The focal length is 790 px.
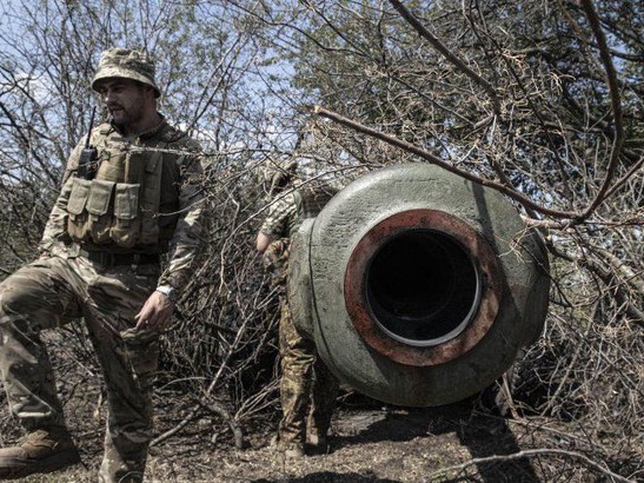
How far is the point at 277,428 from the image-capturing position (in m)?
4.98

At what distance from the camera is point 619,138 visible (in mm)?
1708

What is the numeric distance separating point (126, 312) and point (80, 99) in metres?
2.01

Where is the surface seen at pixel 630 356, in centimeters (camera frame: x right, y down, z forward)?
(128, 47, 325)

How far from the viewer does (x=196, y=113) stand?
5.14 metres

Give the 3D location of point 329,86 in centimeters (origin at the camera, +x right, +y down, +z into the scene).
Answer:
(5, -103, 525)

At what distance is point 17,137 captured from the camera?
15.9ft

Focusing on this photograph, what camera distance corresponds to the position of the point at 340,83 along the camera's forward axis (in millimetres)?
5260

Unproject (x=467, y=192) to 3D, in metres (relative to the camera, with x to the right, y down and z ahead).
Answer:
(0.35, -0.12, 1.90)

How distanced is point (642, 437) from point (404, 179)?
6.90 ft

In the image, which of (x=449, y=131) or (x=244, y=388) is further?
(x=244, y=388)

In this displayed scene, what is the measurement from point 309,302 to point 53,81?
366 centimetres

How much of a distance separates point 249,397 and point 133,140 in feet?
7.08

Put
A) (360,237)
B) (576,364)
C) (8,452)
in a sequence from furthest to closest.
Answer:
1. (576,364)
2. (8,452)
3. (360,237)

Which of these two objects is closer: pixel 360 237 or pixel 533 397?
pixel 360 237

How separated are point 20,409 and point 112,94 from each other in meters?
1.39

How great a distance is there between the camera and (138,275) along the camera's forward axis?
3.53 meters

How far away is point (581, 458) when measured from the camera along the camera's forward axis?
285 cm

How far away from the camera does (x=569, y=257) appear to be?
2.66 metres

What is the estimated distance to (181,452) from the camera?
4512 millimetres

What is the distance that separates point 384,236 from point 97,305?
6.51ft

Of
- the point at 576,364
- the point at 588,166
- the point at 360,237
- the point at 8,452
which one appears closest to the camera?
the point at 360,237

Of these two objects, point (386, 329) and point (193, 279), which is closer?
point (386, 329)
